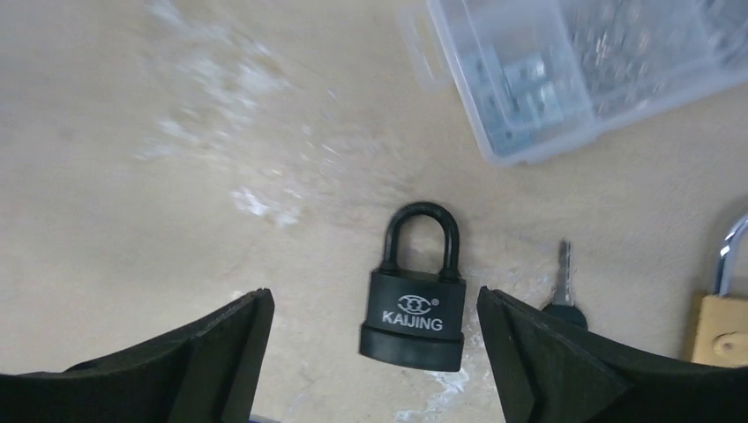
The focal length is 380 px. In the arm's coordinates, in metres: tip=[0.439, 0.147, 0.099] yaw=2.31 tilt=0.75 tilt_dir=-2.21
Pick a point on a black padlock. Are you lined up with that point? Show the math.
Black padlock: pixel (411, 328)
Where the gripper would land, going straight down: (395, 282)
Gap right in the image ≈ 0.009 m
Gap up in the image ≈ -0.024 m
Image right, in the arm's axes = (cos(yaw), sin(yaw)) = (cos(2.31), sin(2.31)) = (-0.674, 0.739)
Image up, in the arm's axes = (-sin(yaw), cos(yaw)) = (-0.739, -0.674)
Move = gap right × image right + gap up × image up = 0.009 × (-0.674, 0.739) + (-0.024) × (-0.739, -0.674) = (0.012, 0.023) m
New position = tip + move = (0.439, 0.147) + (0.012, 0.023) = (0.451, 0.170) m
Distance to move = √(0.012² + 0.023²) = 0.026 m
Lined up (within 0.02 m)? 0.026 ≥ 0.02, so no
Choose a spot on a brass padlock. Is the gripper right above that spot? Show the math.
Brass padlock: pixel (721, 335)
Where the gripper would land, going straight down: (395, 282)
Gap right in the image ≈ 0.165 m
Gap up in the image ≈ -0.026 m
Image right, in the arm's axes = (cos(yaw), sin(yaw)) = (cos(2.31), sin(2.31)) = (-0.674, 0.739)
Image up, in the arm's axes = (-sin(yaw), cos(yaw)) = (-0.739, -0.674)
Move = gap right × image right + gap up × image up = 0.165 × (-0.674, 0.739) + (-0.026) × (-0.739, -0.674) = (-0.092, 0.139) m
New position = tip + move = (0.439, 0.147) + (-0.092, 0.139) = (0.347, 0.286) m
Distance to move = √((-0.092)² + 0.139²) = 0.167 m
Lined up (within 0.02 m)? 0.167 ≥ 0.02, so no
